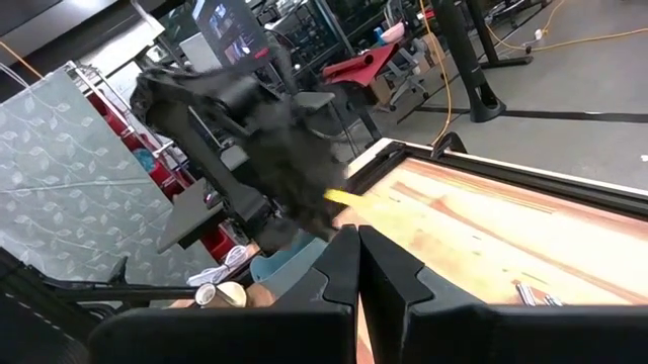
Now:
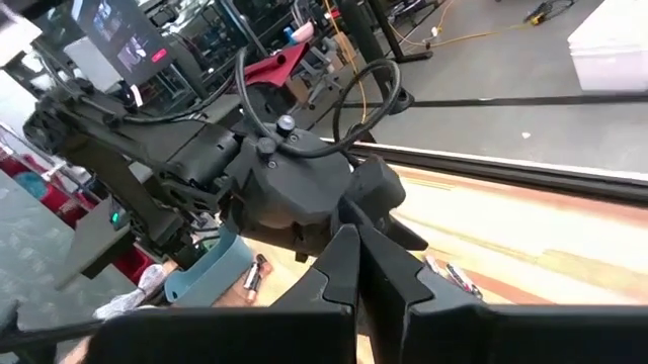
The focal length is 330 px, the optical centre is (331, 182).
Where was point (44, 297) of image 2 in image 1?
[143, 257]
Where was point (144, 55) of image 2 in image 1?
[248, 52]
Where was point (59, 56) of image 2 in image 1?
[174, 50]
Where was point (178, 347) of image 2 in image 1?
on the gripper
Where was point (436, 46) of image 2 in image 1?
[538, 50]
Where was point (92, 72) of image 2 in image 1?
[200, 65]
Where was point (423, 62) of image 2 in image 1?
[521, 67]
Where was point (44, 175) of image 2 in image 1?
[154, 152]
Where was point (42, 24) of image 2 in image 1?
[164, 22]
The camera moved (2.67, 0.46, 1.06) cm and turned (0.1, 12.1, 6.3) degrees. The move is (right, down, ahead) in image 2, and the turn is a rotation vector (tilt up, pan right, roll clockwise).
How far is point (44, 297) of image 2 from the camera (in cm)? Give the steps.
Same point in image 1: (143, 257)
Lens distortion: small
Without the rotation = (143, 257) rotated by (-0.1, -12.1, -6.3) degrees = (48, 297)
Disparity in x = 48 - 44 = 4 px, too small to triangulate
Estimated depth: about 177.6 cm
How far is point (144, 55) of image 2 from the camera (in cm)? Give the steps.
Same point in image 1: (248, 52)
Lens distortion: small
Without the rotation = (248, 52) rotated by (-0.1, -12.1, -6.3) degrees = (153, 56)
Disparity in x = 153 - 144 = 9 px, too small to triangulate
Estimated depth: about 102.6 cm
